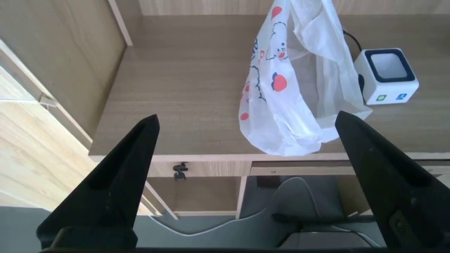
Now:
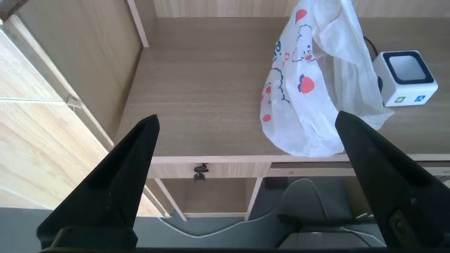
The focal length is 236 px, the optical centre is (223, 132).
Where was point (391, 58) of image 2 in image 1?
[373, 56]
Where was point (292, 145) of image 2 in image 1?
[268, 144]
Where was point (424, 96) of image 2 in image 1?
[405, 94]
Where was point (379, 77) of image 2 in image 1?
[360, 75]
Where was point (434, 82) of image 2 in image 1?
[416, 80]
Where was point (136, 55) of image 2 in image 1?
[119, 53]
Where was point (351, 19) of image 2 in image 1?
[331, 16]
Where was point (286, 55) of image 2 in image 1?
[261, 53]
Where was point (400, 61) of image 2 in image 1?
[382, 59]
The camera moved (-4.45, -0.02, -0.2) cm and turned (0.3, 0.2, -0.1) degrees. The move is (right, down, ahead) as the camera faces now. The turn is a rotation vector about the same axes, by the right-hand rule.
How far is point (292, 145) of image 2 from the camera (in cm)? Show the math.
In image 1: (268, 144)
Lens distortion: small
Corrected for the turn = (268, 144) rotated by (-0.3, -0.2, 0.1) degrees = (267, 145)
Parallax in x = 267 - 292 = -25 px
Pixels from centre = 267 - 223 = 44 px
Depth = (focal length * move right - pixels from centre * move ahead) / parallax = (236 * (-4.45) - 44 * (-0.2)) / (-25) = (-1050.2 - (-8.8)) / (-25) = -1041.4 / (-25) = 41.7 cm
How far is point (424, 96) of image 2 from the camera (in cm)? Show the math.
In image 1: (405, 94)
Lens distortion: small
Corrected for the turn = (405, 94) rotated by (-0.3, -0.2, 0.1) degrees = (404, 96)
Parallax in x = 404 - 424 = -20 px
Pixels from centre = 404 - 223 = 181 px
Depth = (focal length * move right - pixels from centre * move ahead) / parallax = (236 * (-4.45) - 181 * (-0.2)) / (-20) = (-1050.2 - (-36.2)) / (-20) = -1014 / (-20) = 50.7 cm
